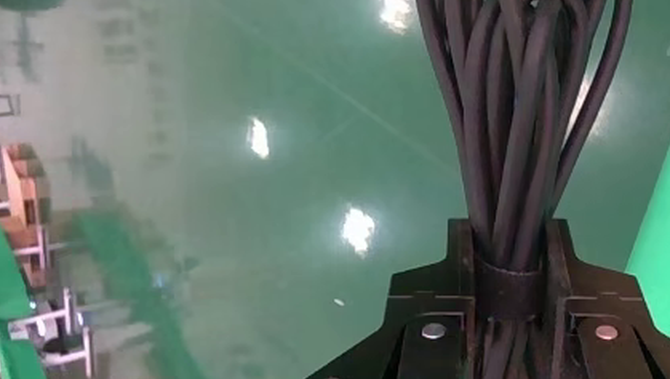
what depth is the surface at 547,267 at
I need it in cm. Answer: 14.6 centimetres
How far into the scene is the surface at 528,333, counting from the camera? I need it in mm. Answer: 151 millimetres
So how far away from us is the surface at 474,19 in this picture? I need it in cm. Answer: 14.6 centimetres
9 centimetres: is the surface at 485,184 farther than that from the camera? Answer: yes
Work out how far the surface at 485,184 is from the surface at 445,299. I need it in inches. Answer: 1.2 inches
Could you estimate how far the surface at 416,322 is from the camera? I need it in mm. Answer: 123 millimetres
